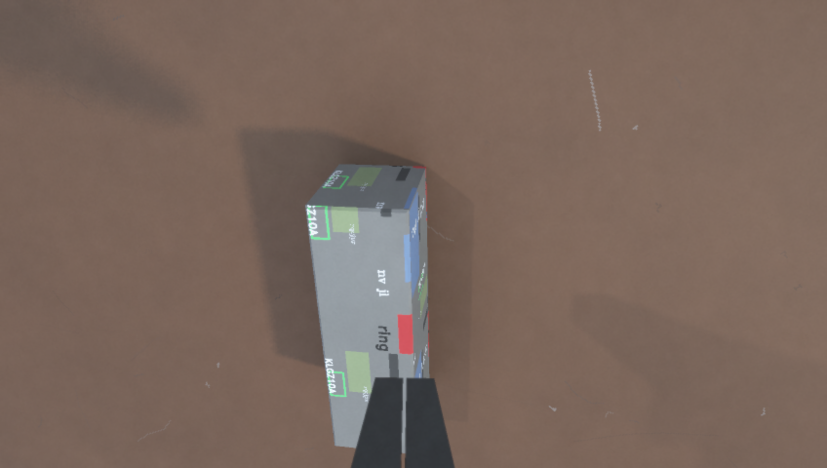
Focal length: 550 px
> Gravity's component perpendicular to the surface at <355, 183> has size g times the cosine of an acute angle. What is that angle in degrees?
90 deg.
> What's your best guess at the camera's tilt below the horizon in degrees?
62 deg.
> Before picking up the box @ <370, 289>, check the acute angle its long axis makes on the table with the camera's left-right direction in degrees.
89 deg.
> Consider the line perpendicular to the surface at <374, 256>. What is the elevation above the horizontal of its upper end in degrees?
90 deg.
